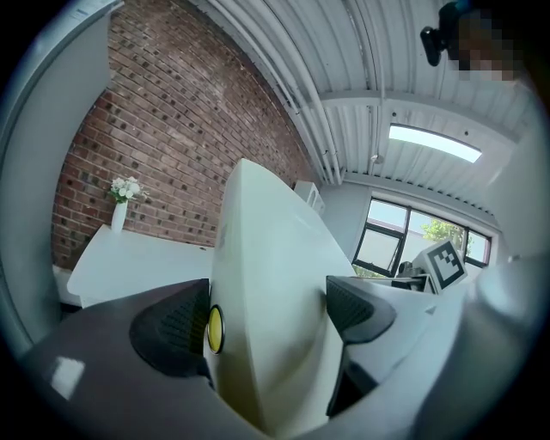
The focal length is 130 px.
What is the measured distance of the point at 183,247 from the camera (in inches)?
32.50

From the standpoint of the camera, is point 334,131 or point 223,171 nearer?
point 223,171

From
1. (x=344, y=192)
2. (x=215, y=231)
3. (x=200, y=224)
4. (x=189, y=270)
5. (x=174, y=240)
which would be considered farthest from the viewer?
(x=344, y=192)

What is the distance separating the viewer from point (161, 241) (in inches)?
28.23

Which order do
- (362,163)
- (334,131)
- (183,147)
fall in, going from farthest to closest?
(362,163) → (334,131) → (183,147)

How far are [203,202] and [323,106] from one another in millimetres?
1727

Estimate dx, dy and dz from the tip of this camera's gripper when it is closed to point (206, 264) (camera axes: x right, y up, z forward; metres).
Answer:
(-0.437, -0.248, 0.658)

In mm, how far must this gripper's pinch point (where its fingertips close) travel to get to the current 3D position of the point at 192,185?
1007

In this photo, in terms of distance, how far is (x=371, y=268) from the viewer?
2.199 m

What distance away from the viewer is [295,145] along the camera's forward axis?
1.704 m

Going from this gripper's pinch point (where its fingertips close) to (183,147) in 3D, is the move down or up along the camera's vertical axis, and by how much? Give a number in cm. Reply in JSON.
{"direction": "up", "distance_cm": 54.1}

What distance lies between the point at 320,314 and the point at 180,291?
92mm

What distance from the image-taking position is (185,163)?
0.772 m

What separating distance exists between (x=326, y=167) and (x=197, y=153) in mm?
2100

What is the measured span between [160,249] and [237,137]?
1.058 metres

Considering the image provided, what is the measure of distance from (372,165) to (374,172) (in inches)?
9.99

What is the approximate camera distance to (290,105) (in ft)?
4.239

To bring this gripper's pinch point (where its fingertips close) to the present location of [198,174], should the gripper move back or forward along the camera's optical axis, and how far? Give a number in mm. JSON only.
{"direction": "forward", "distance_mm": 765}

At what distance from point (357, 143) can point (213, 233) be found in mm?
2481

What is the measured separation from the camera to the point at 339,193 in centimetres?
266.0

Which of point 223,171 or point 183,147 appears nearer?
point 183,147

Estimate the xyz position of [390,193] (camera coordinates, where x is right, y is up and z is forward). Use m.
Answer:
(2.407, 0.497, 2.085)

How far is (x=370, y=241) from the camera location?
2336 mm

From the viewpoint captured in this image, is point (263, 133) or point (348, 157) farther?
point (348, 157)

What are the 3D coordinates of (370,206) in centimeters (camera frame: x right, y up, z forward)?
(216.5, 25.2, 245.5)

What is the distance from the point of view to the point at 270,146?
1.350 metres

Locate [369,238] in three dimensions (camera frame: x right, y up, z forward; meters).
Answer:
(2.045, -0.432, 2.362)
